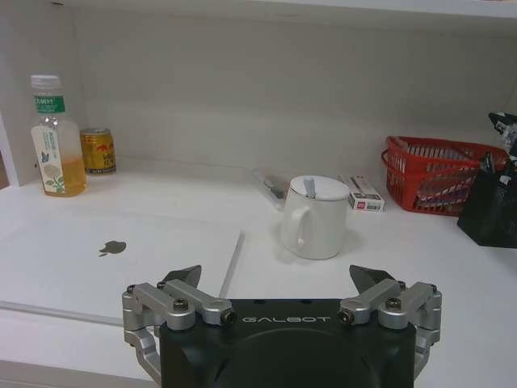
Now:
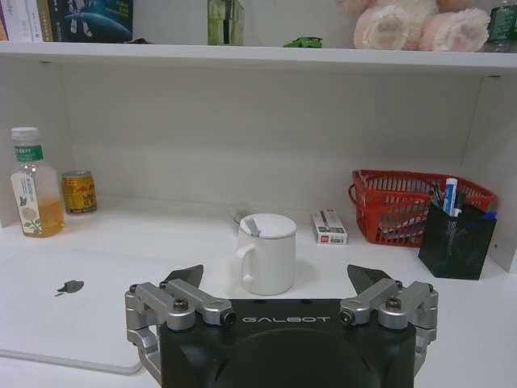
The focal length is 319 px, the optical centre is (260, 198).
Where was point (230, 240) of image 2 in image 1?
[265, 206]
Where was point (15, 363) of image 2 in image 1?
[72, 324]
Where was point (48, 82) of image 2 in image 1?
[60, 28]
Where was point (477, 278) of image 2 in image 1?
out of view
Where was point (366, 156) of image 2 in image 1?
[400, 122]
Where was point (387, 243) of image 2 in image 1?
[423, 211]
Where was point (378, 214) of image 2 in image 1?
[416, 181]
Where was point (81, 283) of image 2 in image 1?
[123, 244]
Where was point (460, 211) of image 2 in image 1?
[509, 178]
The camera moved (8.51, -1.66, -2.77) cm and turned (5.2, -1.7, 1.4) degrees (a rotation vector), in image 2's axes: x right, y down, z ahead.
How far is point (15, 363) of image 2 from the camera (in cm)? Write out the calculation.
In image 1: (72, 324)
Lens distortion: small
Without the rotation = (72, 324) rotated by (-5.2, 1.7, -1.4) degrees = (81, 361)
Parallax in x = 81 - 15 = 66 px
Pixels from centre = 81 - 260 = -179 px
Depth = (focal length * move right - pixels from centre * move ahead) / parallax = (319 * 8.51 - (-179) * (-2.77)) / 66 = (2714.69 - 495.83) / 66 = 2218.86 / 66 = 33.6 cm
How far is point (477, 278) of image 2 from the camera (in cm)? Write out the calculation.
In image 1: out of view, so can't triangulate
Estimated depth ~ 51.9 cm
